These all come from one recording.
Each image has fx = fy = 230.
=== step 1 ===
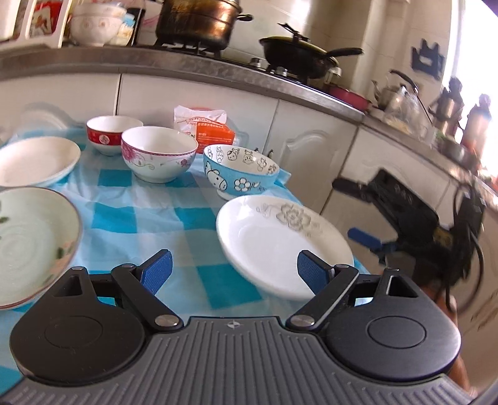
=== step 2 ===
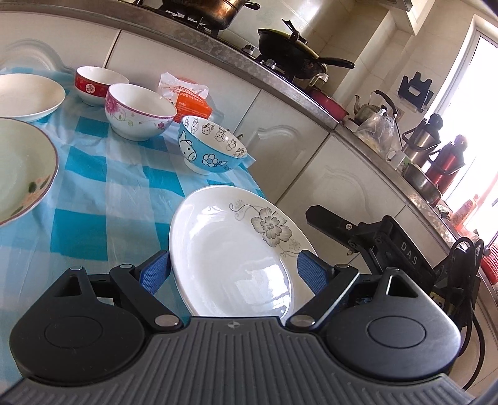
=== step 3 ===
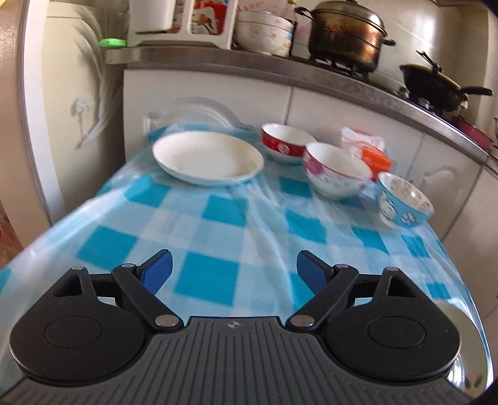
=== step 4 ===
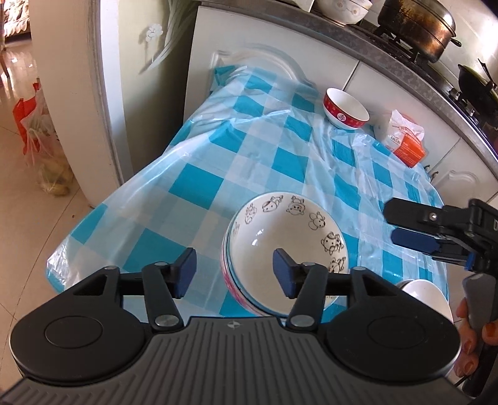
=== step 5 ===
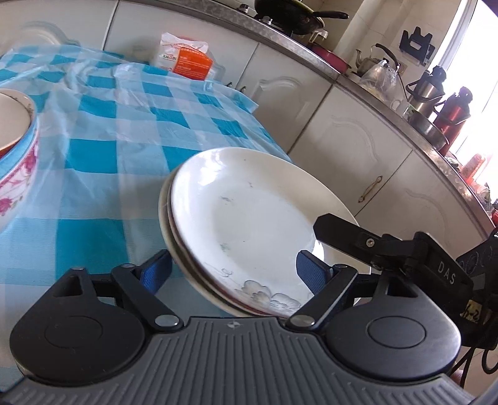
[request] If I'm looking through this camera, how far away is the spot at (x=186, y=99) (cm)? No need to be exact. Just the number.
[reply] 34
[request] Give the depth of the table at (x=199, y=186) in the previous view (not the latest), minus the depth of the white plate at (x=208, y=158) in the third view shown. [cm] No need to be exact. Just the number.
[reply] -11
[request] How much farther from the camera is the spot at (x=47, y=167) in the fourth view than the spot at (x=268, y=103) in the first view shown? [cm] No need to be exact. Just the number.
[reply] 17
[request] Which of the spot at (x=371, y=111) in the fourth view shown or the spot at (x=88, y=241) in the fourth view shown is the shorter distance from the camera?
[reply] spot at (x=88, y=241) in the fourth view shown
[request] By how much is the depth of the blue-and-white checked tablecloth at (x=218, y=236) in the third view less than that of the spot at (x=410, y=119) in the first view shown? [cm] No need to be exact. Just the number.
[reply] 40
